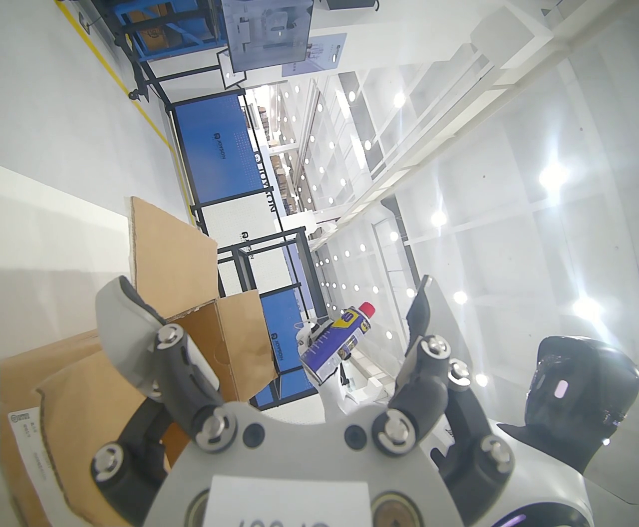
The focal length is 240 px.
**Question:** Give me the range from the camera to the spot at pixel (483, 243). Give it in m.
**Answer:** Looks like 4.19 m.

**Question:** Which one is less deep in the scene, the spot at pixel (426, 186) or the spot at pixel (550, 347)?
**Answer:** The spot at pixel (550, 347) sits closer.

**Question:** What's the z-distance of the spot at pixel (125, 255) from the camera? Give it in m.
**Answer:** Roughly 0.48 m from the viewpoint.

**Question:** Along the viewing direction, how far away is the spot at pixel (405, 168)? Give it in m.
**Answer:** It's about 5.07 m away.

